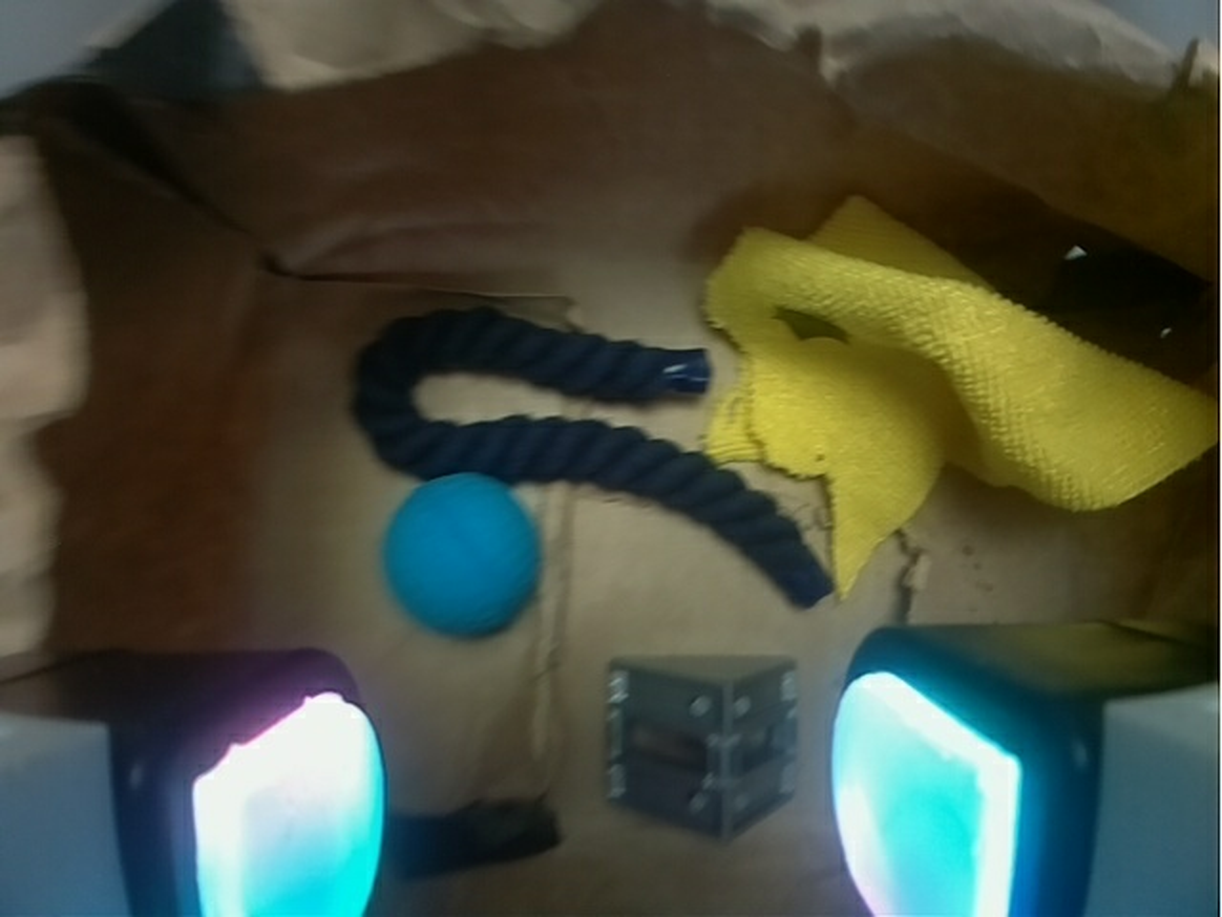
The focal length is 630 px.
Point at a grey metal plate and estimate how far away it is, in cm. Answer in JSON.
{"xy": [697, 742], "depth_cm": 19.5}
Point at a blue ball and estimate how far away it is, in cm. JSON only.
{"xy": [461, 554], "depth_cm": 19.0}
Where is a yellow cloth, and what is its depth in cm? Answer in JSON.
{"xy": [917, 392], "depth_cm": 20.4}
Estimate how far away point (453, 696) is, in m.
0.217
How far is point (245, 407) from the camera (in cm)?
21.9
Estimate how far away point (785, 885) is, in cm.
20.7
